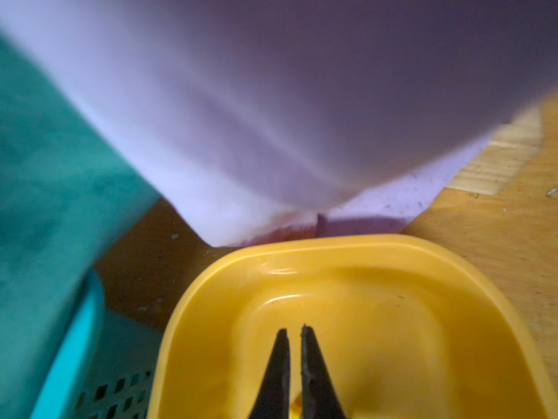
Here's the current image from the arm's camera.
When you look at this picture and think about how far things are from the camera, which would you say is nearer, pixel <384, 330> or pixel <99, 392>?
pixel <99, 392>
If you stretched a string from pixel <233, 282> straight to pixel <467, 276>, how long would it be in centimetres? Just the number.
12
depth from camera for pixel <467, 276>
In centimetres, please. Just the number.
10
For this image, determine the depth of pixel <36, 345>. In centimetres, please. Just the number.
8
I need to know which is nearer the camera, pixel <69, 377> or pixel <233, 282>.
pixel <69, 377>
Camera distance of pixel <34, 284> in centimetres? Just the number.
8
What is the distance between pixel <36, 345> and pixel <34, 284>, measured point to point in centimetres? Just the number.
2
